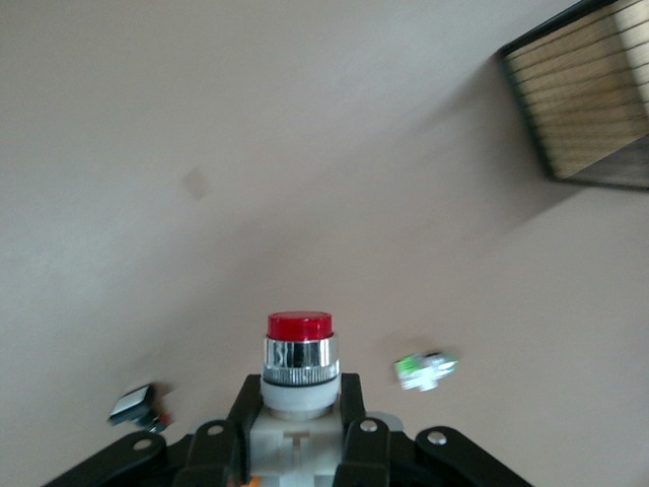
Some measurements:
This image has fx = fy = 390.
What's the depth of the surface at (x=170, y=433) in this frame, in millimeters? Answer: Around 504 mm.
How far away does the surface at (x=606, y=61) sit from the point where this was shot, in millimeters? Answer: Around 308 mm.
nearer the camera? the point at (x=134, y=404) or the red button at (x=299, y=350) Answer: The red button.
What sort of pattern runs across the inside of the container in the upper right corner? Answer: Thin dark parallel lines
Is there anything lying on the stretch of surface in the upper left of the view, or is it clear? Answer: It is clear, with only a faint mark on the surface.
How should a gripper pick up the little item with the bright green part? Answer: Pinch it gently by its sides, since it is small and could slip or get damaged.
